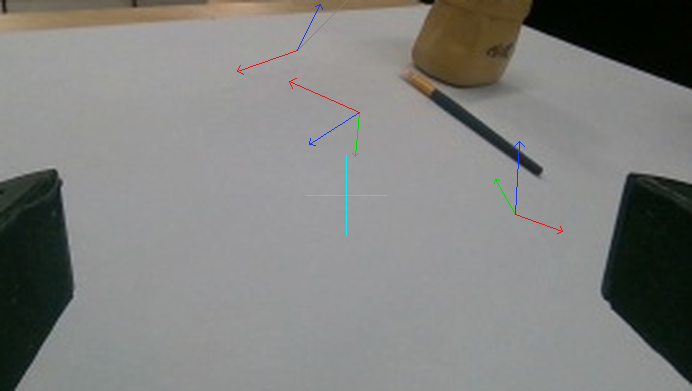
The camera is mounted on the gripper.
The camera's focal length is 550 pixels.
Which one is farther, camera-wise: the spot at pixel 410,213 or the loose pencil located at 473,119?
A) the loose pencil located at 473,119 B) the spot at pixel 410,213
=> A) the loose pencil located at 473,119
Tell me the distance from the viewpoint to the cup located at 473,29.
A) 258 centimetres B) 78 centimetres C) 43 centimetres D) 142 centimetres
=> C) 43 centimetres
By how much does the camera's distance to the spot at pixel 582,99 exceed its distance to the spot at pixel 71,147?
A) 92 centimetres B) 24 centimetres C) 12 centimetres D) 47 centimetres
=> B) 24 centimetres
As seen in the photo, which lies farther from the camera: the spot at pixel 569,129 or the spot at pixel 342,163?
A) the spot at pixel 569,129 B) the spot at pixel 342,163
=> A) the spot at pixel 569,129
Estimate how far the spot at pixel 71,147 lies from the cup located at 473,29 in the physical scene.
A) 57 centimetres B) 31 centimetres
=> B) 31 centimetres
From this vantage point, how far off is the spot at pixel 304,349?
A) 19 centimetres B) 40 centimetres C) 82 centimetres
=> A) 19 centimetres
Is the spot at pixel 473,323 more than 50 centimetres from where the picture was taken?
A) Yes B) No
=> B) No
